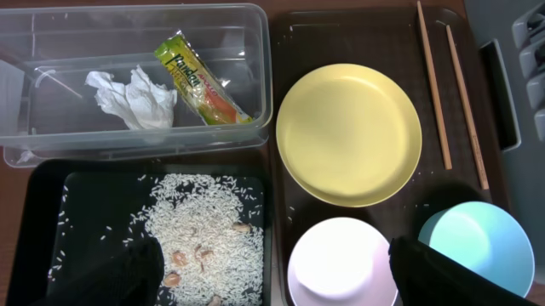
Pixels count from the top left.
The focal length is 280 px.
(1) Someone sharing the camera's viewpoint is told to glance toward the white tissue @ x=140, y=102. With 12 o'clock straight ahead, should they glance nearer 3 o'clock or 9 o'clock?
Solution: 9 o'clock
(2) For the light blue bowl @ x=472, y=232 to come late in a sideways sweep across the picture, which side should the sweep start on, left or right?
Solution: left
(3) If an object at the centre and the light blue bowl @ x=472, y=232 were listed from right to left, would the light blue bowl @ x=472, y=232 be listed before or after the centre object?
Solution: before
